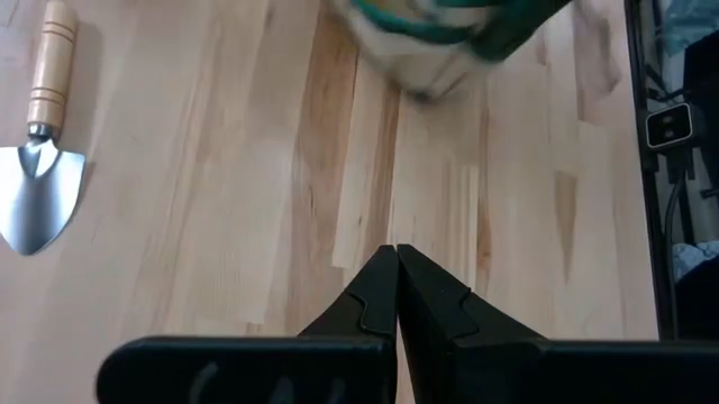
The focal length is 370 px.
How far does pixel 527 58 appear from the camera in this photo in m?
0.407

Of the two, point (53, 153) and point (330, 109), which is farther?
point (330, 109)

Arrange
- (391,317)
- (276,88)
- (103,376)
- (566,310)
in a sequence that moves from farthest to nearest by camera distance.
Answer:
(566,310), (276,88), (391,317), (103,376)

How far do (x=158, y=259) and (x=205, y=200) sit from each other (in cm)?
5.1

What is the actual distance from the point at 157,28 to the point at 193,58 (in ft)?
0.115

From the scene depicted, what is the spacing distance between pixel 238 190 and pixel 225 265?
0.185 feet

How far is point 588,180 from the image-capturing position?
395mm

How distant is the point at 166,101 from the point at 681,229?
0.551 metres

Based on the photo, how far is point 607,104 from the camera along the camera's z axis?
0.433m

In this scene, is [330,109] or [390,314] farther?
[330,109]

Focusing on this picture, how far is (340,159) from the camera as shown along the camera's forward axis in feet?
1.006

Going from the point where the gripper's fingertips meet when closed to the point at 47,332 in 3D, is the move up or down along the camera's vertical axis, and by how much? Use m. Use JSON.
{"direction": "down", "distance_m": 0.058}

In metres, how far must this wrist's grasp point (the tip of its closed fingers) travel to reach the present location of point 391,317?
0.044

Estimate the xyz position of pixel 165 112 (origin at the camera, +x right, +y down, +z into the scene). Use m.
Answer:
(-0.146, -0.069, 0.269)

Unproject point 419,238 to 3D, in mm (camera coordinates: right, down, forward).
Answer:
(50, 29, 314)

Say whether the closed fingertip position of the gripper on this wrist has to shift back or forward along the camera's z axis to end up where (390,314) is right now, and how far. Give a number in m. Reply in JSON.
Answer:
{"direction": "back", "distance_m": 0.044}

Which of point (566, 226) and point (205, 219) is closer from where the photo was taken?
point (205, 219)

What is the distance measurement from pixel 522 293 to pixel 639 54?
38.4cm

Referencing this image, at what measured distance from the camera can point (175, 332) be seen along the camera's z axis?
23.9cm

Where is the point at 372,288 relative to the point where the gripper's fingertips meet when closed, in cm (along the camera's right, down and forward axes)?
(-0.8, -0.2, -3.4)

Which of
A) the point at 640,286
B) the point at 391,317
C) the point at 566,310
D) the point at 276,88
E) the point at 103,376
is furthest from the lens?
the point at 640,286

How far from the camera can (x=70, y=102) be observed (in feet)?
0.820

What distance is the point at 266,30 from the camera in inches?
12.27

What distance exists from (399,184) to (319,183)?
0.071m

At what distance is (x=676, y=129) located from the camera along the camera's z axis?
39.3 centimetres

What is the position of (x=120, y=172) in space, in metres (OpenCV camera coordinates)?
(-0.167, -0.023, 0.250)

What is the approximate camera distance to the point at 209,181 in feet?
0.881
